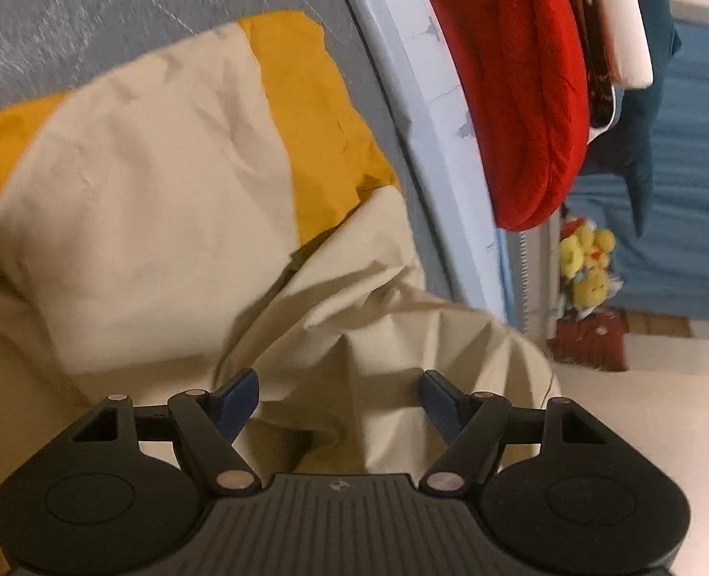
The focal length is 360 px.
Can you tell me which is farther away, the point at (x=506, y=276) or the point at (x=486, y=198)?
Farther: the point at (x=506, y=276)
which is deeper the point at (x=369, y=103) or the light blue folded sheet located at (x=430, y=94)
I think the light blue folded sheet located at (x=430, y=94).
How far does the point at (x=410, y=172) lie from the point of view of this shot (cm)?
Its depth is about 40.7 cm.
